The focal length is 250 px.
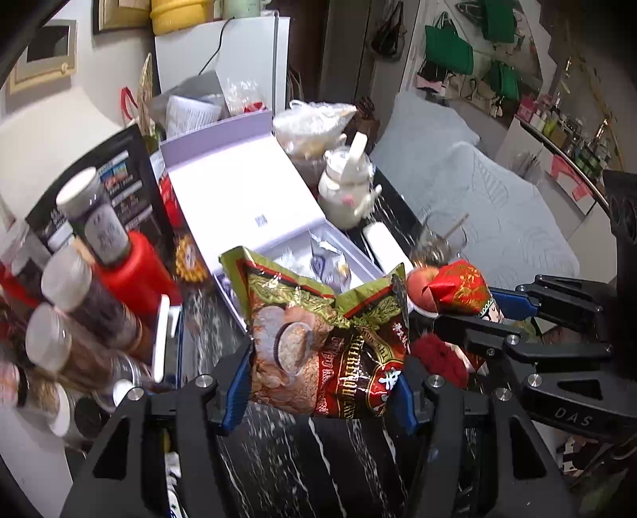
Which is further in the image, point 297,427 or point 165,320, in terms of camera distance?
point 297,427

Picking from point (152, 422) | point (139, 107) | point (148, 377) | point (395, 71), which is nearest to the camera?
point (152, 422)

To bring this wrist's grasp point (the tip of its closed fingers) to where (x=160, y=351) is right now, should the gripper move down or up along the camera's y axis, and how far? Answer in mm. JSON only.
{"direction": "down", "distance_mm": 60}

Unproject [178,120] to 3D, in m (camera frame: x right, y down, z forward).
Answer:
(-0.302, -0.325, 0.397)

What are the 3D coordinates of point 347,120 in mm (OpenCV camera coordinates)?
(66, -324, 461)

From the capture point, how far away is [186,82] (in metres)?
0.358

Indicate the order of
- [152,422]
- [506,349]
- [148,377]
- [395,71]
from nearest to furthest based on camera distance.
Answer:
[152,422] → [506,349] → [148,377] → [395,71]

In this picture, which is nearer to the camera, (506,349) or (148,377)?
(506,349)

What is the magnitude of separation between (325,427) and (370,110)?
8.374 ft

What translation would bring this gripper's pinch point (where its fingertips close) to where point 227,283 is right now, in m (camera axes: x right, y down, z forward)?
(-0.135, -0.014, 0.219)

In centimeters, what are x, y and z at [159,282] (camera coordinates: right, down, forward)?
(-22.0, 1.8, 29.0)

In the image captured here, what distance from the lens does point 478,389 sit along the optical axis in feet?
1.055

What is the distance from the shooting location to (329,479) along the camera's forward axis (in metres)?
0.240

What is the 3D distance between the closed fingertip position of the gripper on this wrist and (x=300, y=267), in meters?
0.261

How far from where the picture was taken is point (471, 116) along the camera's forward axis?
5.072 feet

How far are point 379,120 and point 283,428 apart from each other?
8.199ft

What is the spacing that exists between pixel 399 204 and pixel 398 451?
21.08 inches

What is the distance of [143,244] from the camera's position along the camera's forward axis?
0.258 metres

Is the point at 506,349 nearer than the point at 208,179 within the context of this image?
Yes

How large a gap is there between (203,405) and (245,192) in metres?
0.380

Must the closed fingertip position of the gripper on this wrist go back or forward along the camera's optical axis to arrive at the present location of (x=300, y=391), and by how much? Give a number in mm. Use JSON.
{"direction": "back", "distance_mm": 54}

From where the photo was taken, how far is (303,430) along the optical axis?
0.282 metres

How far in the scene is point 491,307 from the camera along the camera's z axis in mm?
109

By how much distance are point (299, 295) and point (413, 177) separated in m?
0.856

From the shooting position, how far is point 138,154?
25.6cm

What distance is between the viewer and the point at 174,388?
9.16 inches

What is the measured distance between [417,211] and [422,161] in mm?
269
